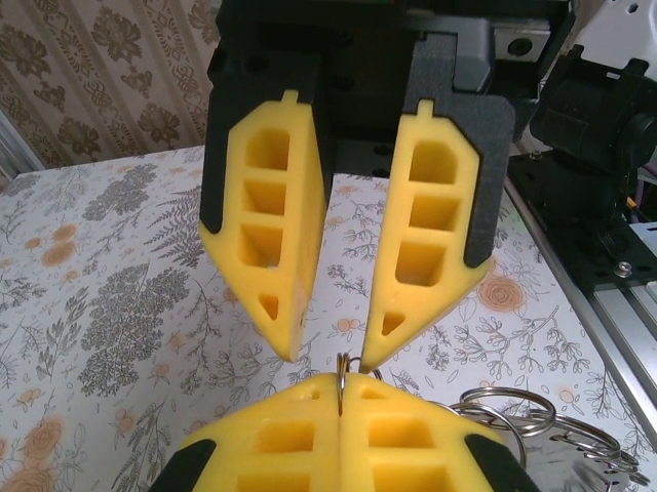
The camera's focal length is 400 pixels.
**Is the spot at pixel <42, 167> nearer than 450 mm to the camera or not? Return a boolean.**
False

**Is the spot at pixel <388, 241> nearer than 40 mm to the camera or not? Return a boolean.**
False

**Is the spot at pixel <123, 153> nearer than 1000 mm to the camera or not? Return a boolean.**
True

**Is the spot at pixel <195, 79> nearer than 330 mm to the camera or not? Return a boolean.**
False

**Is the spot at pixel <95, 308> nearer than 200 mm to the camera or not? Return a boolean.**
False

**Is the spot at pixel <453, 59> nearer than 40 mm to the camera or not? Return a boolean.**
False

